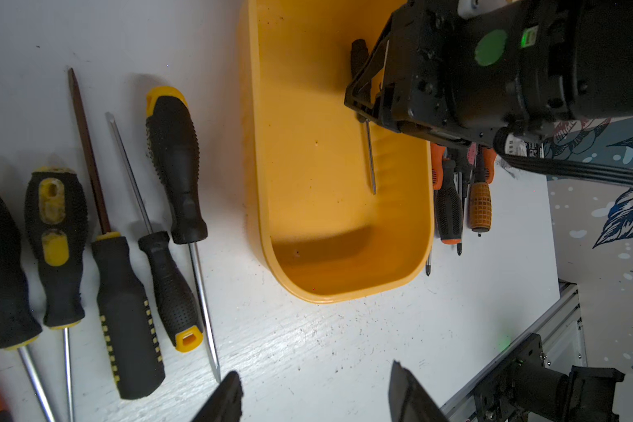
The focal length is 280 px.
To center the black-and-yellow screwdriver at (56, 211) on the tool axis, the gripper moves 13.7 cm left and 2.8 cm up.
From the fingertips, the distance to the black handle at (177, 307) comes to 12.1 cm.
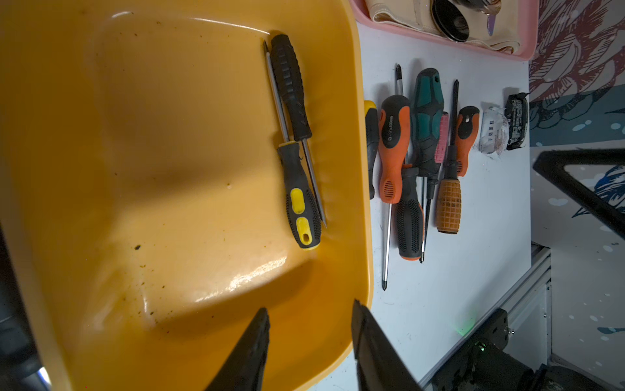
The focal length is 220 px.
To center the screwdriver at (285, 63) on the tool axis, the gripper moves 1.9 cm left and 9.4 cm up.
From the fingertips, the distance to the black handle at (409, 210) comes to 17.2 cm.
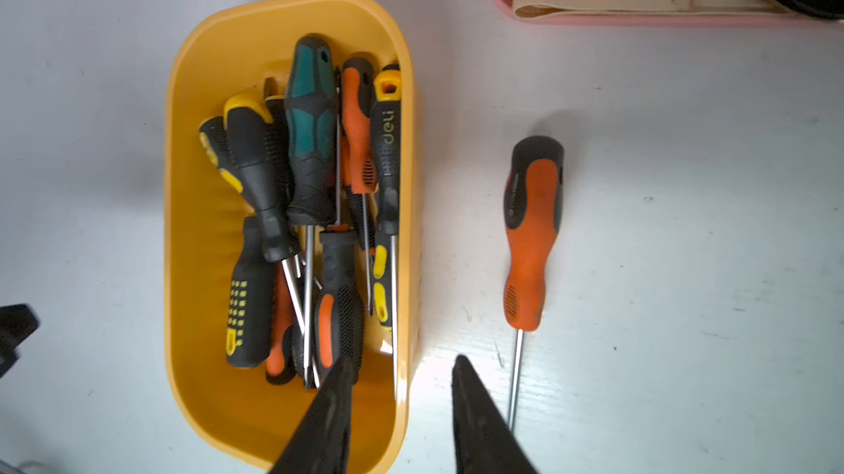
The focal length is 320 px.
To center the screwdriver at (309, 101) on the tool axis, the gripper moves 5.2 cm left and 4.8 cm up.
